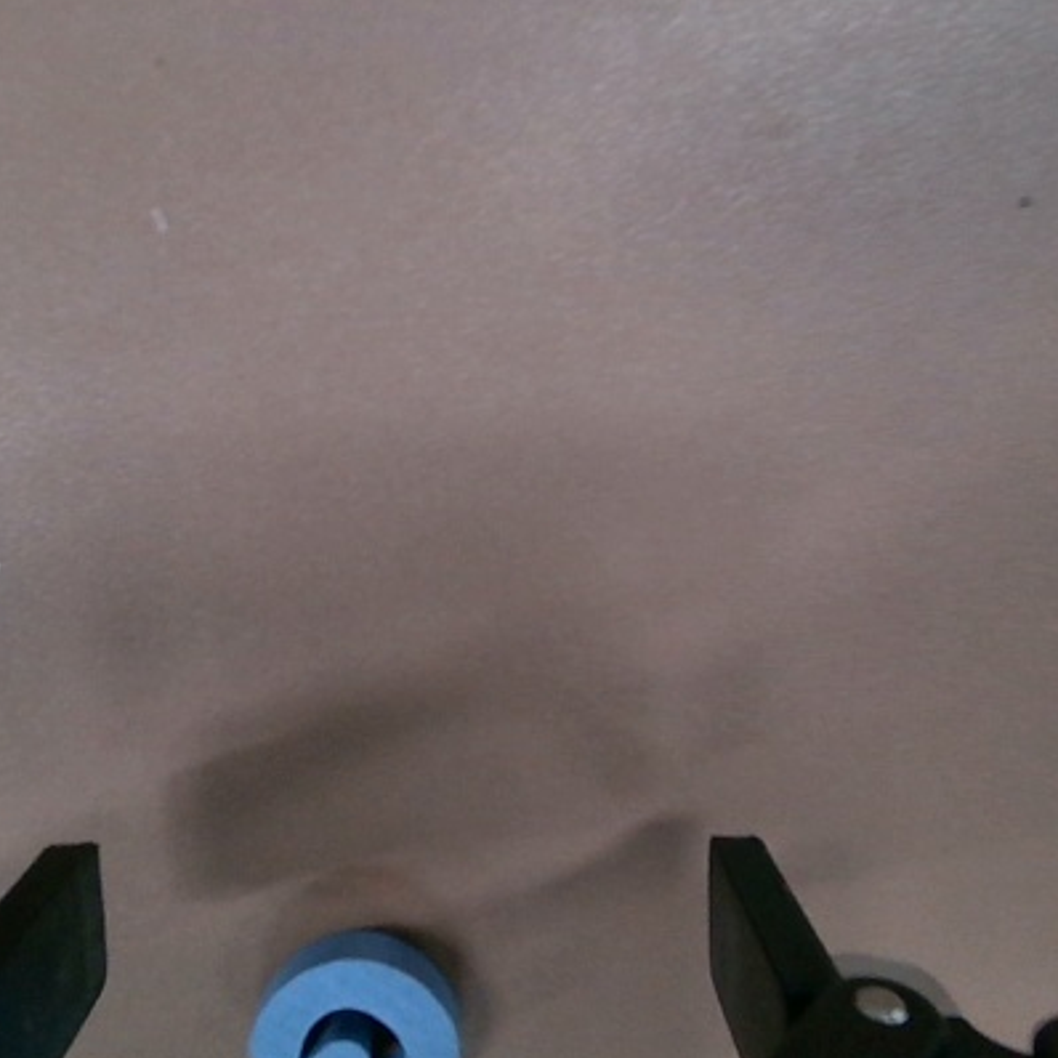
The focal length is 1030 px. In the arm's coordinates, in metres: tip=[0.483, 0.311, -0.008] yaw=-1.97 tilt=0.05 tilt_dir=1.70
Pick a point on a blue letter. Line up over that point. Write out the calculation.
Blue letter: pixel (360, 1024)
Where the gripper would land: (405, 857)
Gap right in the picture: about -0.006 m
Gap up in the picture: about -0.023 m
Picture right, in the arm's axes = (cos(yaw), sin(yaw)) = (cos(-1.97), sin(-1.97)) = (-0.389, -0.921)
Picture up, in the arm's axes = (-sin(yaw), cos(yaw)) = (0.921, -0.389)
Move = gap right * picture right + gap up * picture up = -0.006 * (-0.389, -0.921) + (-0.023) * (0.921, -0.389) = (-0.019, 0.014) m
Goal = tip + move = (0.483, 0.311) + (-0.019, 0.014) = (0.464, 0.325) m
Length of the move = sqrt((-0.019)^2 + 0.014^2) = 0.024 m
Already lined up (within 0.02 m)? 0.024 >= 0.02, so no
